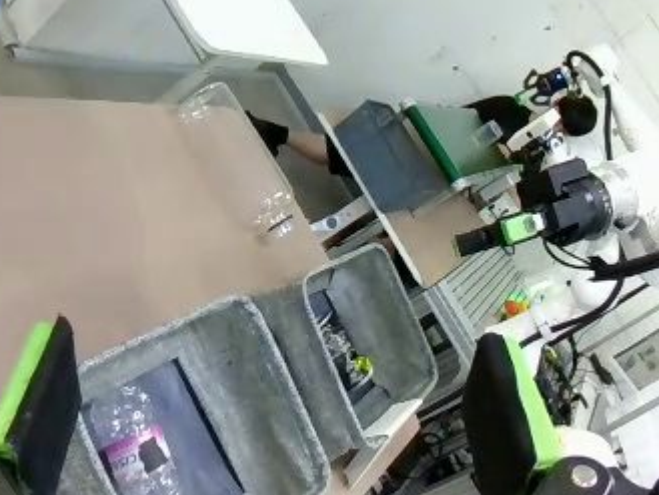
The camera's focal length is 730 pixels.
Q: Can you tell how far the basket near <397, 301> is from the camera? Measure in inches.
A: Approx. 41.9 in.
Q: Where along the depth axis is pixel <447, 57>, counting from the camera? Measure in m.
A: Approx. 3.378 m.
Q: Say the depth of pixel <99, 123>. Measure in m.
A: Approx. 0.848 m.
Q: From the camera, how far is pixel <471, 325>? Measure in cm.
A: Approx. 196.7 cm.
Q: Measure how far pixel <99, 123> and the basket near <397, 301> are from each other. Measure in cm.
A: Approx. 49.5 cm.
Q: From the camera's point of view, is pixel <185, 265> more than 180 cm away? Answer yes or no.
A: No.
